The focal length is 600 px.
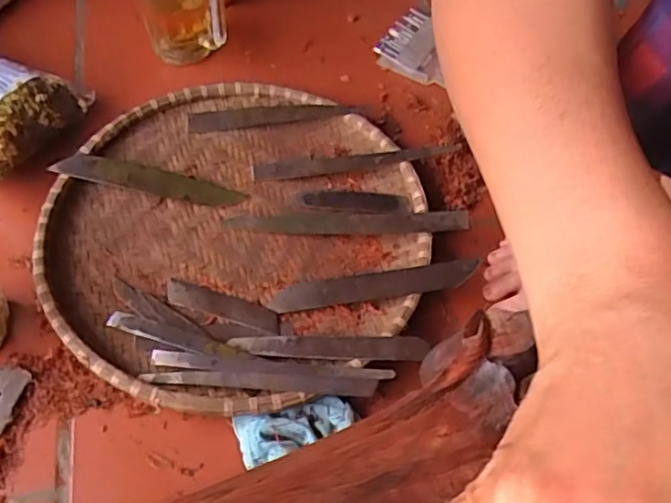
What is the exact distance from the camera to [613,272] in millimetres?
185

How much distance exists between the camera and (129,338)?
483 mm

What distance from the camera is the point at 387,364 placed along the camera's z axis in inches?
18.17

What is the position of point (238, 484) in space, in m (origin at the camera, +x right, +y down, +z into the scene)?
(-0.042, 0.099, 0.253)

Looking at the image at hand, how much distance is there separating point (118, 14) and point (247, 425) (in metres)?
0.544

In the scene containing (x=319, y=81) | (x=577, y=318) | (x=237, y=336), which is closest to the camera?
(x=577, y=318)

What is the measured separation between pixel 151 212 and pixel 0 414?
213 millimetres

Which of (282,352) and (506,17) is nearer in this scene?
(506,17)

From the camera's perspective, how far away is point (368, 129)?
59.8 centimetres

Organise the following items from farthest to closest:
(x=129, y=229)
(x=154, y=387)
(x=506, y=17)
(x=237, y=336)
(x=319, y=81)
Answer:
1. (x=319, y=81)
2. (x=129, y=229)
3. (x=237, y=336)
4. (x=154, y=387)
5. (x=506, y=17)

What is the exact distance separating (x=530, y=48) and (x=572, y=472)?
0.157 meters

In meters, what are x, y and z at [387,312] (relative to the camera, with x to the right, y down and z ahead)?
(0.042, 0.051, 0.509)

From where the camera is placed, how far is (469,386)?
273mm

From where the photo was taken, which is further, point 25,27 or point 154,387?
point 25,27

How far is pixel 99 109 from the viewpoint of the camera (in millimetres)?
609

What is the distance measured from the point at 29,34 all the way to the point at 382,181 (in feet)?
1.539

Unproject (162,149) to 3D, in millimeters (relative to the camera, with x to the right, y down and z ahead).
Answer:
(-174, -101, 594)

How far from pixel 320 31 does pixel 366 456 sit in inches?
22.24

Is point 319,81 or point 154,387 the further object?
point 319,81

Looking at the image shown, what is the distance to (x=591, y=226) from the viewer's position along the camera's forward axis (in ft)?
0.641

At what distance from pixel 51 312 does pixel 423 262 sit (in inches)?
12.18

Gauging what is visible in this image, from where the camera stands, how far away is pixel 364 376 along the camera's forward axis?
453mm

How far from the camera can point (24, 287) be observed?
1.702 feet
